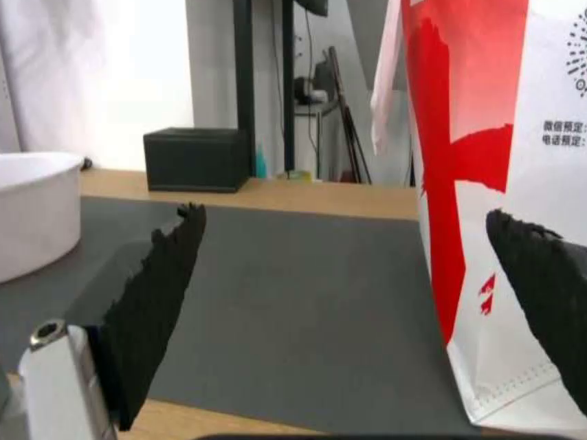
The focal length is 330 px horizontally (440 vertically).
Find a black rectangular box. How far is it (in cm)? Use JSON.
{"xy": [207, 160], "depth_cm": 72.5}
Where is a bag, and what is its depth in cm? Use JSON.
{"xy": [526, 57], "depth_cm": 19.7}
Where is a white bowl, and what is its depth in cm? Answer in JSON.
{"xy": [33, 188], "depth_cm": 40.1}
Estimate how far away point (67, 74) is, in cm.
89.0
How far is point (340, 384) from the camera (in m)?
0.296
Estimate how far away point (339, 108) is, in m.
2.873
